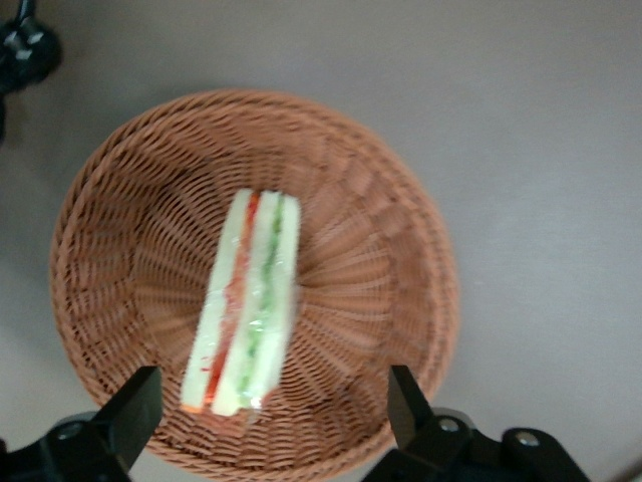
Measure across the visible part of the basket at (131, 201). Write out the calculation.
True span ≈ 29.0 cm
Edge pixels: (50, 285), (456, 285)
Span in the image = 456 − 50 = 406 px
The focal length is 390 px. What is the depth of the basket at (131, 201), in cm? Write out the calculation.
Distance from the camera = focal length × true span ÷ span in the image = 390 × 29.0 ÷ 406 = 27.9 cm
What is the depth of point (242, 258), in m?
0.250
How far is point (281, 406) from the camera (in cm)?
33.3
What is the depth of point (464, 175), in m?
0.294
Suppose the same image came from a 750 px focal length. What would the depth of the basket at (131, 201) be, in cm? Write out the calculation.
Distance from the camera = focal length × true span ÷ span in the image = 750 × 29.0 ÷ 406 = 53.6 cm
